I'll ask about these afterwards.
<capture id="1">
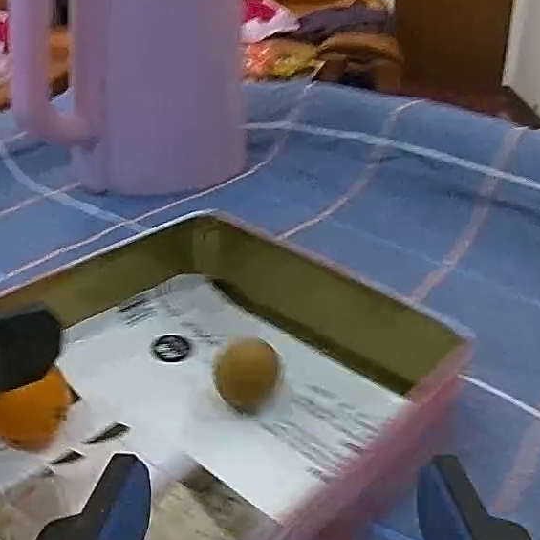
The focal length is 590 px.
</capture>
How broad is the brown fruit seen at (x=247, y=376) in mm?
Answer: 29 mm
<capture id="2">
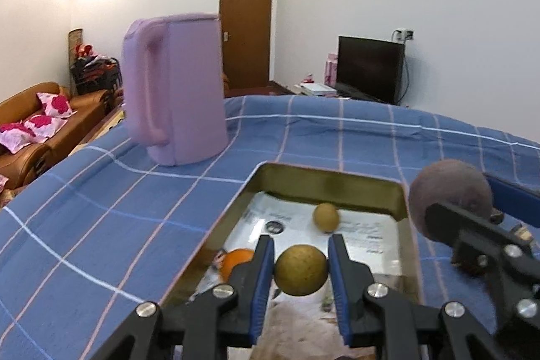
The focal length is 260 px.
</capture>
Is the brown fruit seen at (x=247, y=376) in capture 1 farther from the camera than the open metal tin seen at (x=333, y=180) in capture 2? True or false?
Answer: false
